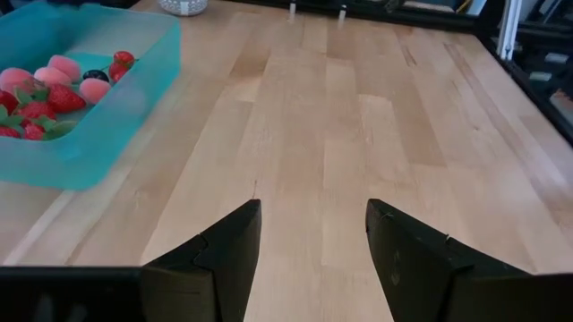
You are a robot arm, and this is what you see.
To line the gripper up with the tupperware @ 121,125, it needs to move 6.9 inches to the left.
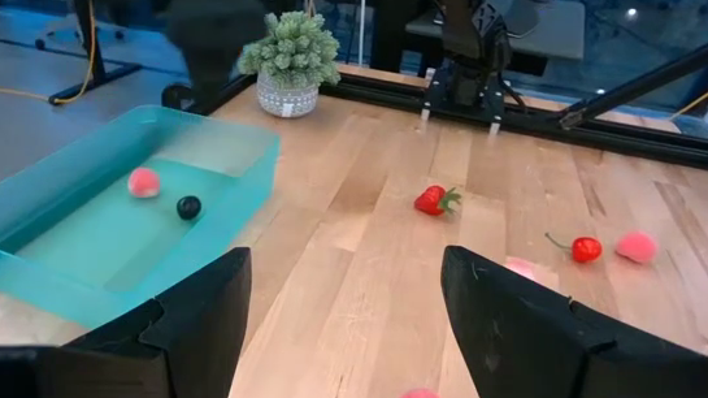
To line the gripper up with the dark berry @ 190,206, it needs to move 5.2 inches to the left.
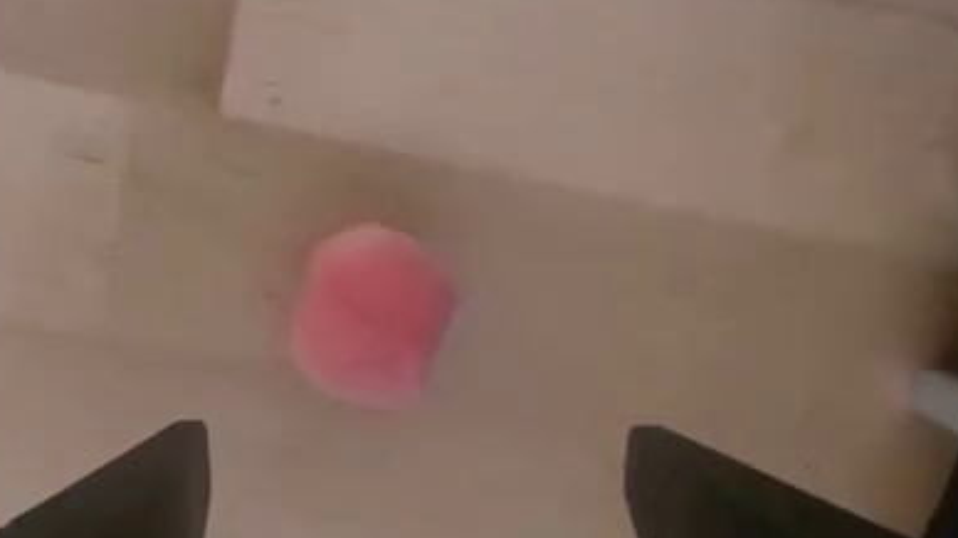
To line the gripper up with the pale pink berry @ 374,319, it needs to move 0.3 inches to the left.
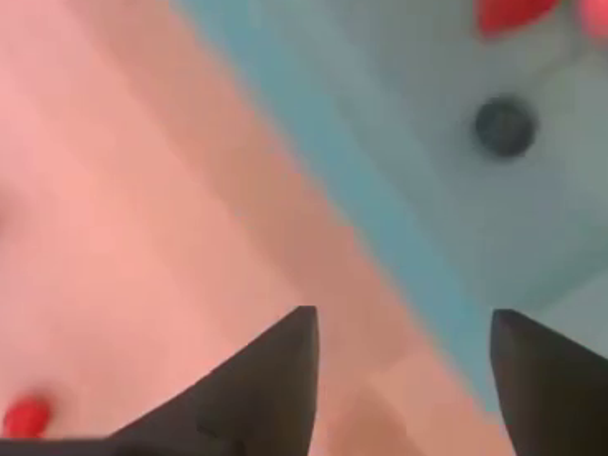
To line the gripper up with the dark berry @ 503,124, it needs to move 2.0 inches to the right.
